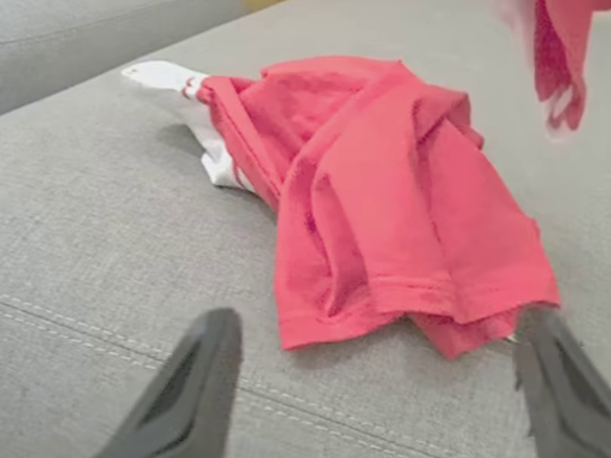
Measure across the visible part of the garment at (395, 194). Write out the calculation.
Physical span ≈ 11.8 cm
Endpoints: (278, 235), (489, 163)
Span in pixels = √((489 − 278)² + (235 − 163)²) = 223 px
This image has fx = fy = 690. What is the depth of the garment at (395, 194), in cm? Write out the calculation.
Depth = focal length × physical span / span in pixels = 690 × 11.8 / 223 = 36.5 cm
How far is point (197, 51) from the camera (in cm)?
64.9
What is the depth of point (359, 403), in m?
0.333
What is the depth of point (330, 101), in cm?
40.4
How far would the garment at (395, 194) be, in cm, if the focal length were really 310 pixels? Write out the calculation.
Depth = focal length × physical span / span in pixels = 310 × 11.8 / 223 = 16.4 cm
